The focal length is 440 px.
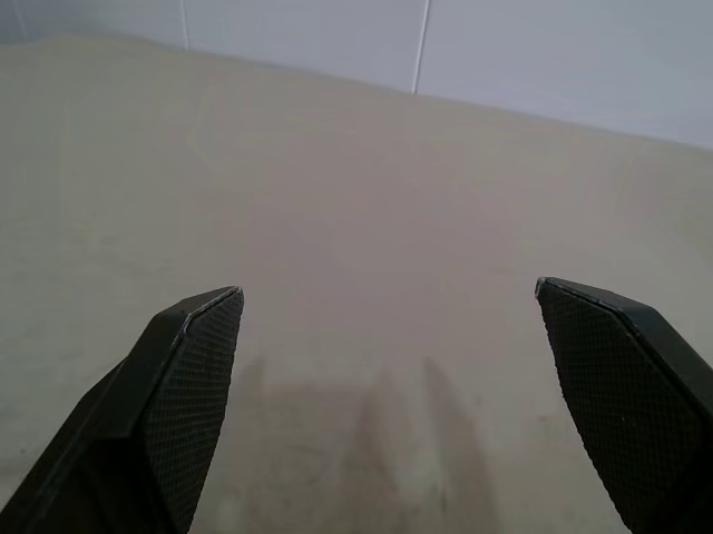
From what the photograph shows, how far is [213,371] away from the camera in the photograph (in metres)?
0.083

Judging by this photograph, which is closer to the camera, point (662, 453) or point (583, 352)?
point (662, 453)

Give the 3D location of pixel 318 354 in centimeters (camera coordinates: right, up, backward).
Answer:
(-1.5, -3.7, -19.2)

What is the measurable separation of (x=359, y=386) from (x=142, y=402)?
129mm

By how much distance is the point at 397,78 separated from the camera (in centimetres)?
57.5

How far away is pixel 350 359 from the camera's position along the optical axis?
0.192m

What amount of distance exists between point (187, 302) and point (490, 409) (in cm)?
13.5

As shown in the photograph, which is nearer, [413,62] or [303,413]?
[303,413]

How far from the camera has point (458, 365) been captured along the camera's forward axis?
0.632 ft

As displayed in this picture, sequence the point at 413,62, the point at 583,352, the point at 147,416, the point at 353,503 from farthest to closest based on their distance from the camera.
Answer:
the point at 413,62 → the point at 353,503 → the point at 583,352 → the point at 147,416

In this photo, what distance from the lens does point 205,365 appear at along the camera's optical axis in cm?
7.9

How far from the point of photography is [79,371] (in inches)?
6.76

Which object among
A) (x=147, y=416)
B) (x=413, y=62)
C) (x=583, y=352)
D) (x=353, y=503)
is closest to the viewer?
(x=147, y=416)

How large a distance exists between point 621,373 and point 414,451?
104mm

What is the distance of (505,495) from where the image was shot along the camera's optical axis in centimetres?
14.8

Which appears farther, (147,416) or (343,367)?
(343,367)

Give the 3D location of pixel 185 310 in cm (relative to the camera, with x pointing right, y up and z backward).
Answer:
(-3.0, -0.8, -7.9)

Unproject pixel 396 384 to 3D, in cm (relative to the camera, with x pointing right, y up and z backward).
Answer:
(1.8, -4.8, -18.4)

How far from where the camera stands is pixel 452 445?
16.3 centimetres

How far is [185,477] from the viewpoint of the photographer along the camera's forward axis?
6.9 centimetres
